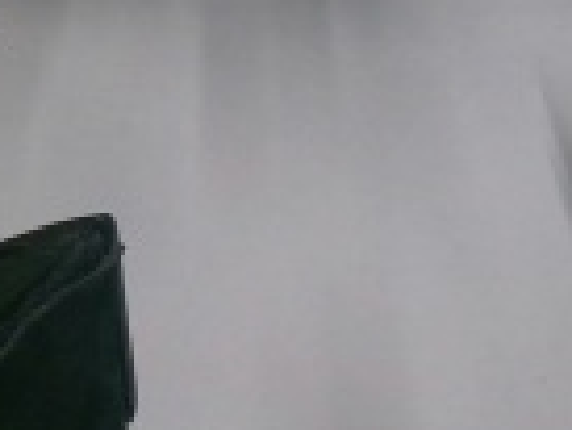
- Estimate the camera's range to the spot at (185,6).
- ~304 mm
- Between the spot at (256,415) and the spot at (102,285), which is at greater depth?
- the spot at (256,415)
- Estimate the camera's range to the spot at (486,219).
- ~244 mm
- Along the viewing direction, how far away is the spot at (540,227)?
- ~240 mm
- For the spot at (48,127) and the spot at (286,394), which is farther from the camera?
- the spot at (48,127)
